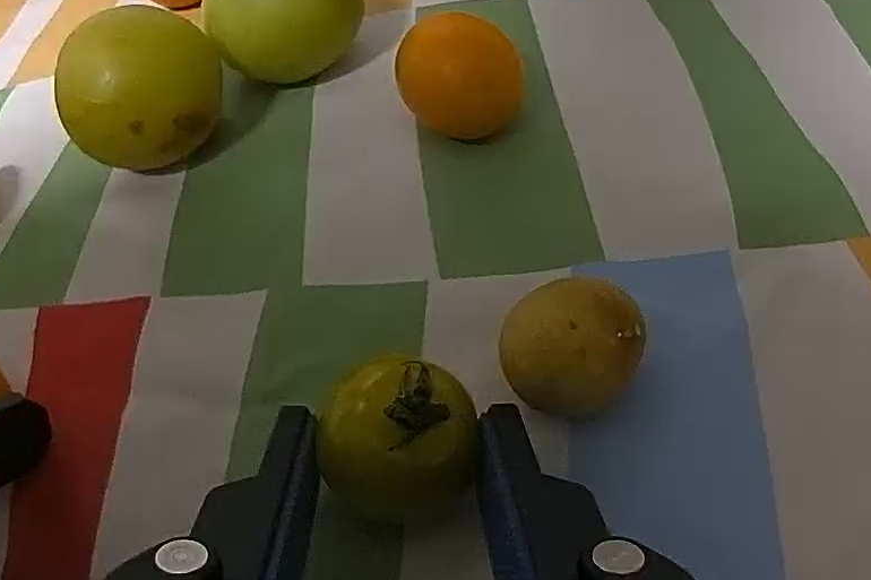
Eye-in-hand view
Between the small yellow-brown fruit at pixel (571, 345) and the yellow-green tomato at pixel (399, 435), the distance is 34 mm.
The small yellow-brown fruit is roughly 26 mm across.
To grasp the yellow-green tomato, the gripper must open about 26 mm.
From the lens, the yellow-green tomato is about 110 mm away.
